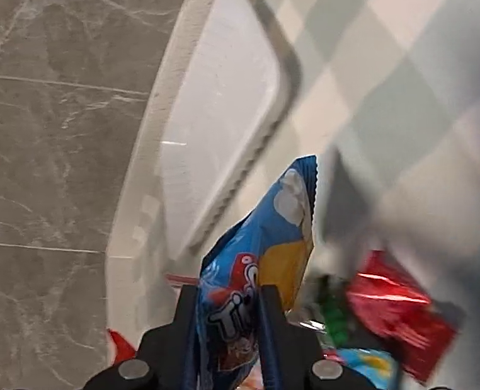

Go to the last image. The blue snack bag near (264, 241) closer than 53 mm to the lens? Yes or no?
No.
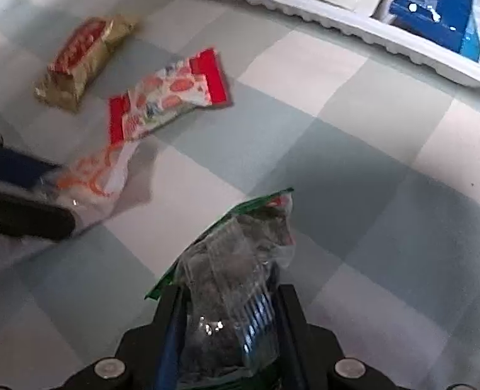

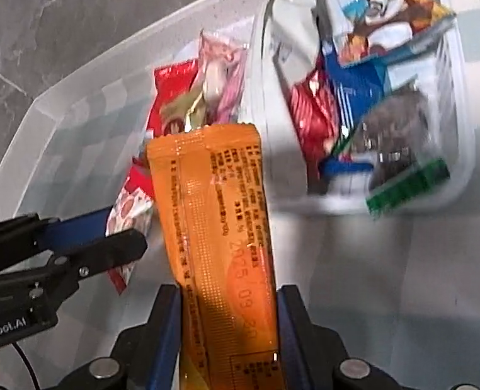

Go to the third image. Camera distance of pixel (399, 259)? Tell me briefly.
It's about 187 mm away.
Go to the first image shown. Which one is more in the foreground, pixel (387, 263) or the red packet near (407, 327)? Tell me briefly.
Looks like the red packet near (407, 327).
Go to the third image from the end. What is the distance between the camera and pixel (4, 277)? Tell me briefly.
Roughly 707 mm from the viewpoint.
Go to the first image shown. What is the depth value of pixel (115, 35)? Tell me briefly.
419 mm, roughly.
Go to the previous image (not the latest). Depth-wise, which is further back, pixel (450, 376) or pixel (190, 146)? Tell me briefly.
Pixel (190, 146) is further away.
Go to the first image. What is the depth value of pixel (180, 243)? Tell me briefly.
Maybe 449 mm.
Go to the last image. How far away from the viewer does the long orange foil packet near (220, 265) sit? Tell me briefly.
117 mm or so.
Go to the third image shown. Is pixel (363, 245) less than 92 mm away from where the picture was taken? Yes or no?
No.
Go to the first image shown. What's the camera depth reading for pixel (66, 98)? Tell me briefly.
Looks like 479 mm.
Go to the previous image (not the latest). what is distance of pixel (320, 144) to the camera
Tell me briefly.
About 178 mm from the camera.
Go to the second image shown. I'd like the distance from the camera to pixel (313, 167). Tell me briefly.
It's roughly 173 mm from the lens.
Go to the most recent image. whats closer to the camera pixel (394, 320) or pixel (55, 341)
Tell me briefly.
Going with pixel (394, 320).
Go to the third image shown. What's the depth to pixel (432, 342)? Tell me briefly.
It's about 156 mm away.
